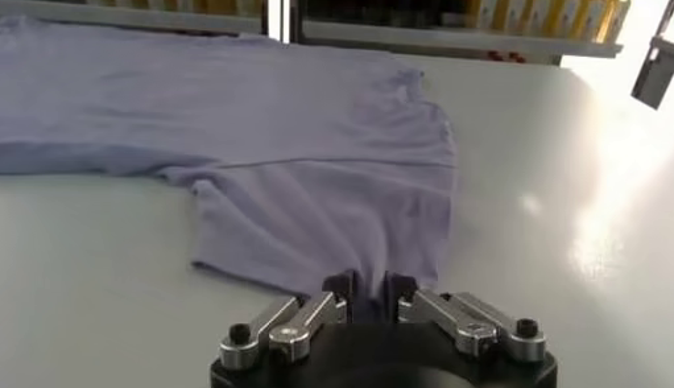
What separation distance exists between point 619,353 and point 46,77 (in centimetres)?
53.9

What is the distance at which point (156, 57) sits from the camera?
1.752 feet

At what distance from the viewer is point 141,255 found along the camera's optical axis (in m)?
0.245

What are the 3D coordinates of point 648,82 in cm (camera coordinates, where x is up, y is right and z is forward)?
(28.0, 78.4, 105.2)

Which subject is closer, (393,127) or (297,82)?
(393,127)

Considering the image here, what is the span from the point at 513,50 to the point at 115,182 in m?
1.123

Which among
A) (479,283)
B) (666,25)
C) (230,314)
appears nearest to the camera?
(230,314)

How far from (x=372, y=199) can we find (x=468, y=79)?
1.133 feet

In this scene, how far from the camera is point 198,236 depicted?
0.844 ft

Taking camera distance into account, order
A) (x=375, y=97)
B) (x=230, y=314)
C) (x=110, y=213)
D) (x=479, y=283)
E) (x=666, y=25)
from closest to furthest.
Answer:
(x=230, y=314) < (x=479, y=283) < (x=110, y=213) < (x=375, y=97) < (x=666, y=25)

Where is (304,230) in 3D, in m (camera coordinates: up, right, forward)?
(-0.022, -0.019, 0.265)

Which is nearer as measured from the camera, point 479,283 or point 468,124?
point 479,283

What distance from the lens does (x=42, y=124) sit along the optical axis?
0.363 m

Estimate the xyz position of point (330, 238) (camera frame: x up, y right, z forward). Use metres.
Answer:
(-0.026, -0.004, 0.255)

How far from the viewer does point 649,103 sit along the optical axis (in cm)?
106.5

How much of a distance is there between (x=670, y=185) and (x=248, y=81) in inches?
16.69

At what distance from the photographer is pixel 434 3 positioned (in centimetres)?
111.3

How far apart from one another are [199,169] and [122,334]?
0.139 m

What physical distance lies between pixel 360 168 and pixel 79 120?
0.241 m

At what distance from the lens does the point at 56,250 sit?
24.4cm

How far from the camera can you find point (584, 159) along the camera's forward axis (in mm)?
390

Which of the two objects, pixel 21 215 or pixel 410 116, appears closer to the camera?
pixel 21 215

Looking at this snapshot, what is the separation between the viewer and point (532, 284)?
24.5cm
